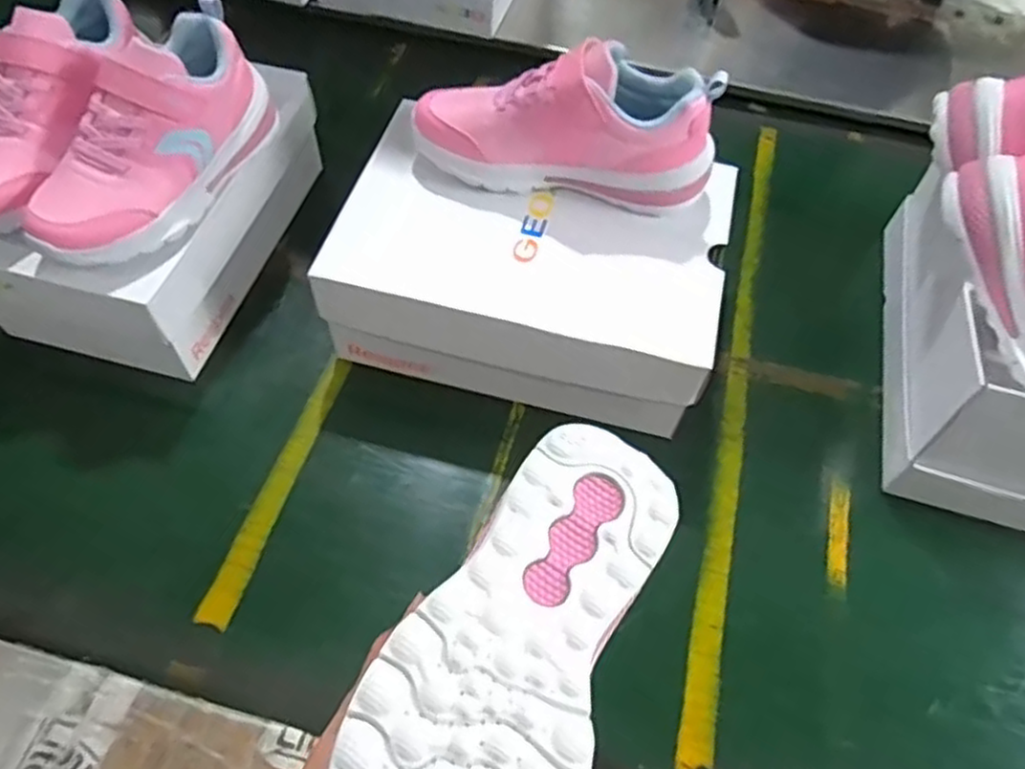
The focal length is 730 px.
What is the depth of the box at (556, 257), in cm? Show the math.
Opposite edges: (320, 249), (720, 329)
Real span parallel to the image plane ≈ 35.8 cm
Apparent span = √((720 - 320)² + (329 - 249)²) = 408 px
Depth = focal length × real span / apparent span = 730 × 35.8 / 408 = 64.1 cm
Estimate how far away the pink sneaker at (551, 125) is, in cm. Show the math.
Opposite edges: (413, 107), (715, 149)
Real span parallel to the image plane ≈ 24.5 cm
Apparent span = √((715 - 413)² + (149 - 107)²) = 305 px
Depth = focal length × real span / apparent span = 730 × 24.5 / 305 = 58.6 cm
